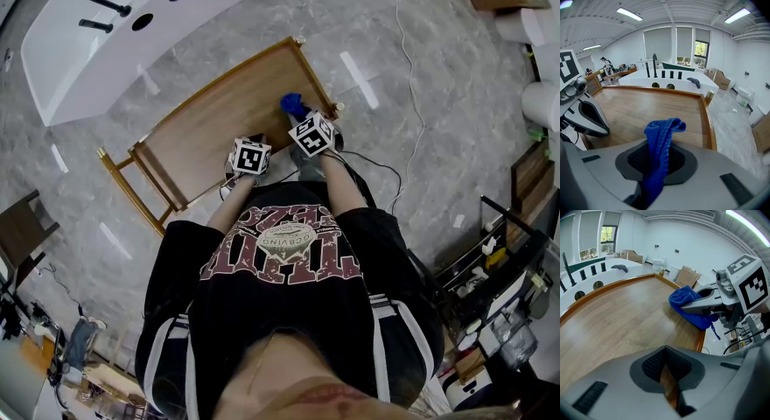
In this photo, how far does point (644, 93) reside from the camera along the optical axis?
0.830ft

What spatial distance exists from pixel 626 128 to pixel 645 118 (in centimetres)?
5.2

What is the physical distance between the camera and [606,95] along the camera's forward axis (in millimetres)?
259

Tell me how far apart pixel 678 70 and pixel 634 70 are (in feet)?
10.994

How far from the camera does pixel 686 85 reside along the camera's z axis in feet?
2.334

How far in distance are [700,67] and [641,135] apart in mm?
4115

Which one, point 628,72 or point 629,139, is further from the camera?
point 628,72

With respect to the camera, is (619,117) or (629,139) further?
(619,117)

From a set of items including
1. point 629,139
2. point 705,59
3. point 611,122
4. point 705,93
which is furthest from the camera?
point 705,59

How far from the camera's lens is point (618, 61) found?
3.108 metres

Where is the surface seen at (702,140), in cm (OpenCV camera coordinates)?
(8.0, 7.3, 11.1)

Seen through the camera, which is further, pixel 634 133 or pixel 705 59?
pixel 705 59

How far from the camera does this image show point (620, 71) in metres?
3.113

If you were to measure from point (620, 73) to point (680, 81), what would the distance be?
13.696 ft

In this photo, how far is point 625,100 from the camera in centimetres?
21.9

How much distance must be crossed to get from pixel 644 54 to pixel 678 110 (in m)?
4.074

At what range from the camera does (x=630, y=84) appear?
870 mm

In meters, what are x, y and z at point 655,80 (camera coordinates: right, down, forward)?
(-0.119, -0.313, 0.764)

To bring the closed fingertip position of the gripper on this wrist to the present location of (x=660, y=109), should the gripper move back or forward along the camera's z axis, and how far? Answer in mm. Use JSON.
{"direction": "forward", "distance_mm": 79}

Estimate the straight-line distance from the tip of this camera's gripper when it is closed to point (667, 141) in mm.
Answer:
39

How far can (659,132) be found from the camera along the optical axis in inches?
3.26

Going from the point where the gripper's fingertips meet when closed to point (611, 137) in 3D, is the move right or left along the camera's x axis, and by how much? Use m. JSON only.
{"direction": "left", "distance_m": 0.108}

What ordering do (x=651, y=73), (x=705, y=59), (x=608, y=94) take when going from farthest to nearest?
(x=705, y=59) > (x=651, y=73) > (x=608, y=94)

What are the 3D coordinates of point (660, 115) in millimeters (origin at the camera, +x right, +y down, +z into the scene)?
(-12, 29, 164)

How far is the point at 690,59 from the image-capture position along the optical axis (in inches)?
111.38

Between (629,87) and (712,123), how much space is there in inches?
13.99

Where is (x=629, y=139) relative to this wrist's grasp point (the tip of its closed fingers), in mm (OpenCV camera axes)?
(-57, 16, 8)
